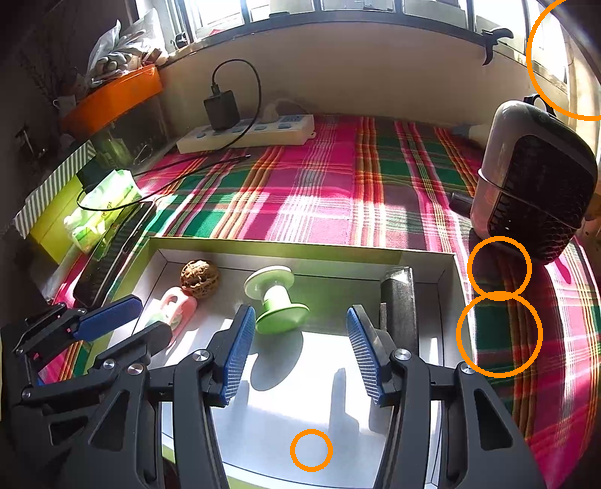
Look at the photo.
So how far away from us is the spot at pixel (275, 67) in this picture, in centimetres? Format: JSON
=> {"estimate_cm": 33.7}
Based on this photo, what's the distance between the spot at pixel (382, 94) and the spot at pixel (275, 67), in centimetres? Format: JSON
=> {"estimate_cm": 21.0}
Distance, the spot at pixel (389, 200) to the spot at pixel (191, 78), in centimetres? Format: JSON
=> {"estimate_cm": 50.0}
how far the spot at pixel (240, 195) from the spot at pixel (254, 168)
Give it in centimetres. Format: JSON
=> {"estimate_cm": 5.7}
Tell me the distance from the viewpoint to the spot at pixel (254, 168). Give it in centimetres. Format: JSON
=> {"estimate_cm": 28.2}
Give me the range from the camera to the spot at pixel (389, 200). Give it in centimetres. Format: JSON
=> {"estimate_cm": 21.5}
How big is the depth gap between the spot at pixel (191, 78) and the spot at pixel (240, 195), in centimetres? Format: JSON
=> {"estimate_cm": 12.1}
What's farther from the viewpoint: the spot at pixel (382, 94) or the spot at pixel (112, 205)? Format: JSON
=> {"estimate": "spot at pixel (382, 94)"}
